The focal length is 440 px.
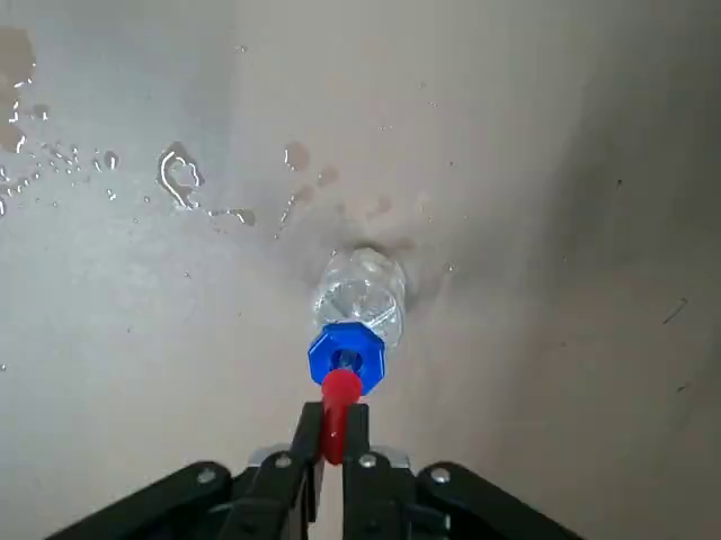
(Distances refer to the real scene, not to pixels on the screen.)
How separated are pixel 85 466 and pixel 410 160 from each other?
14.72 inches

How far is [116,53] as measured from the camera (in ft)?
0.887

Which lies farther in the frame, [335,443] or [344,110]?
[344,110]

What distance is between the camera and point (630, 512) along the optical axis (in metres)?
0.341

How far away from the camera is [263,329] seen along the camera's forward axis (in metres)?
0.319

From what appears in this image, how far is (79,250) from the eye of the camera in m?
0.313

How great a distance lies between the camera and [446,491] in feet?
0.316

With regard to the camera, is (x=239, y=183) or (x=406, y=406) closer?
(x=239, y=183)

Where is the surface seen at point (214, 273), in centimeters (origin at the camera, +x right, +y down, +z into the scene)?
(-10.5, 0.1, 30.9)

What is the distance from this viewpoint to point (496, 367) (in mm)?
312

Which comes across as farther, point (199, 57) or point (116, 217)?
point (116, 217)

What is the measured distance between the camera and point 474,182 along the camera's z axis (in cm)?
27.5

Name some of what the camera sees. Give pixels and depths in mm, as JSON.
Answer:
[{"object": "dropper bottle", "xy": [355, 309], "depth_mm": 237}]

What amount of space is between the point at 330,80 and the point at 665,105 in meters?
0.197

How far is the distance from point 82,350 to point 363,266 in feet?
0.783

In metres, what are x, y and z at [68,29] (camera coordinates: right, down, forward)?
(-0.182, -0.151, 0.269)

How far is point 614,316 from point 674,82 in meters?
0.147

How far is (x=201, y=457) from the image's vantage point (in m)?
0.360
